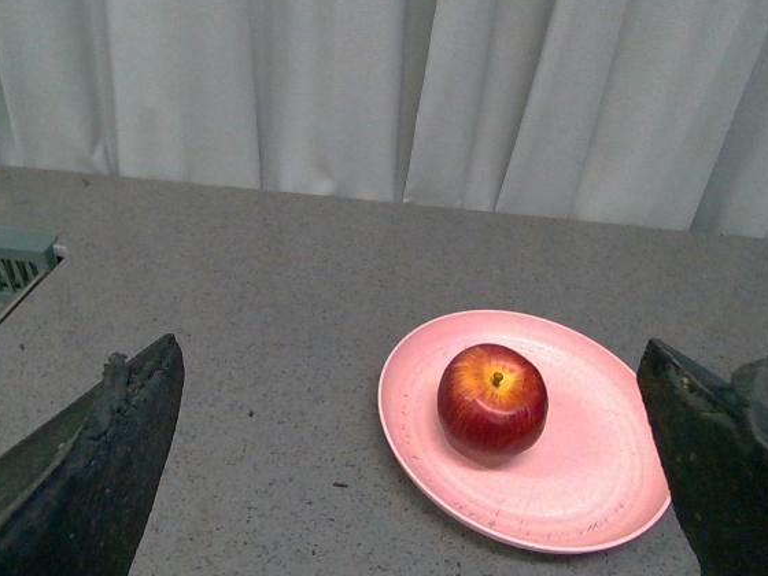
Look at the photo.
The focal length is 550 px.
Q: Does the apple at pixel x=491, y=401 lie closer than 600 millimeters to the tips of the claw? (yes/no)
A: yes
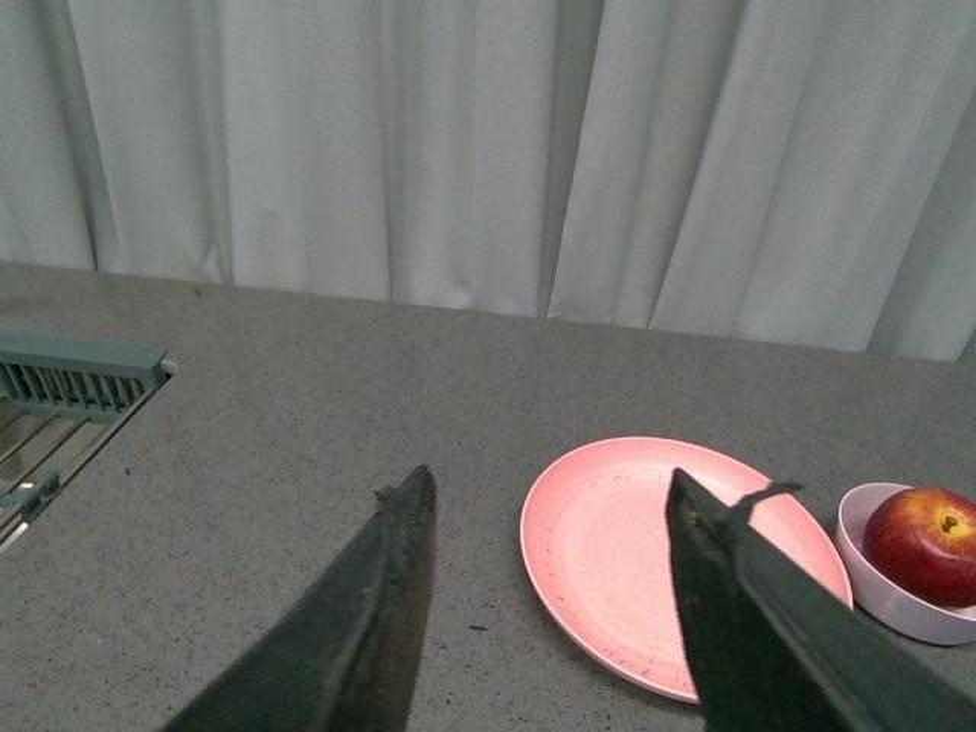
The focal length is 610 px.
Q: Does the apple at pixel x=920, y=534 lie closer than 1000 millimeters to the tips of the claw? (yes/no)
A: yes
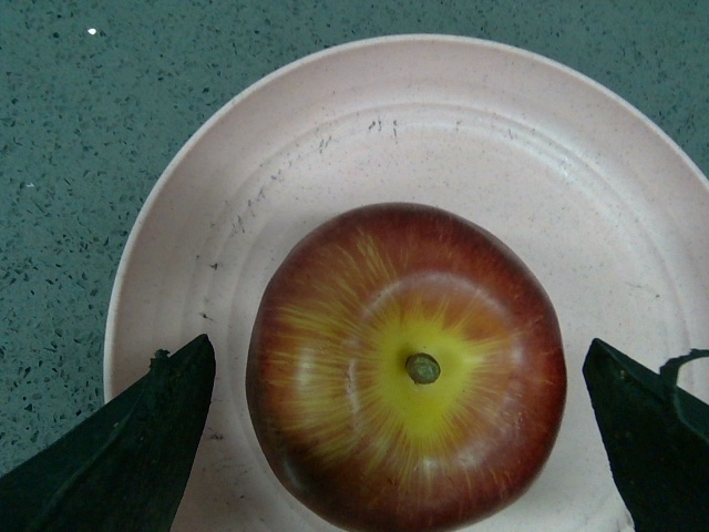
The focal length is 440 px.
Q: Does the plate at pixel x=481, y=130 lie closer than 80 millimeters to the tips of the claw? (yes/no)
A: no
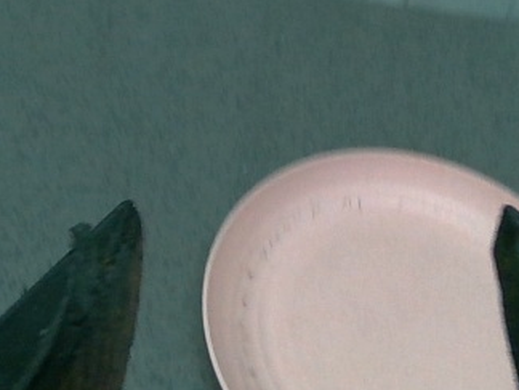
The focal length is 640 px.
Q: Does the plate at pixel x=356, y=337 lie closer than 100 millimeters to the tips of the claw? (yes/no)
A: no
